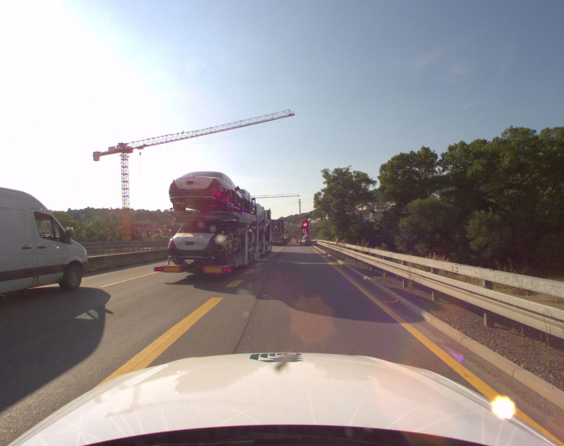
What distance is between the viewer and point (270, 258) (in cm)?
2072

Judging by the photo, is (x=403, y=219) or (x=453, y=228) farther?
(x=403, y=219)

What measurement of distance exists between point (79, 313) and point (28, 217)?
3.40 m

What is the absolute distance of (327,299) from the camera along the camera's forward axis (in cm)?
743

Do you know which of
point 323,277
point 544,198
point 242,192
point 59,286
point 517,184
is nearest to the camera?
point 59,286

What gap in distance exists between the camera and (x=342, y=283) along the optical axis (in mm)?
9917

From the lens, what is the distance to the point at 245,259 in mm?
13369

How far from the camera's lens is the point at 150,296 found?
759cm

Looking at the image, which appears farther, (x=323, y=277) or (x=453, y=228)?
(x=453, y=228)

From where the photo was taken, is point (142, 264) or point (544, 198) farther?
point (544, 198)

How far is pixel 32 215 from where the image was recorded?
7.27 m

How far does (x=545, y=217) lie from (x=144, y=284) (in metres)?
83.4

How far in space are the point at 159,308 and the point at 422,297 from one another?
19.6 ft

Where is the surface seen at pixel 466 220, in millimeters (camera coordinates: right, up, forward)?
(40492, 440, 71305)

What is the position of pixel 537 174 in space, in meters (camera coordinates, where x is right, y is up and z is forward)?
(50.97, 9.54, 65.65)

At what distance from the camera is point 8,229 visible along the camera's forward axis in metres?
6.64

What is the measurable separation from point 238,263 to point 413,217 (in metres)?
72.3

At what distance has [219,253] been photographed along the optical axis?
32.8 ft

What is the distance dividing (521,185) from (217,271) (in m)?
82.8

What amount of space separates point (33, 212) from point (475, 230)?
73.7 metres

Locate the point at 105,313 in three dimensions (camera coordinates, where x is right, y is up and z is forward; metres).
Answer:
(-3.47, -1.75, 5.99)

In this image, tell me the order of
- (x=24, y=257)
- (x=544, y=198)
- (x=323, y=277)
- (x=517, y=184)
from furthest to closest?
(x=517, y=184), (x=544, y=198), (x=323, y=277), (x=24, y=257)

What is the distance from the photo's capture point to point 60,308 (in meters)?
6.40
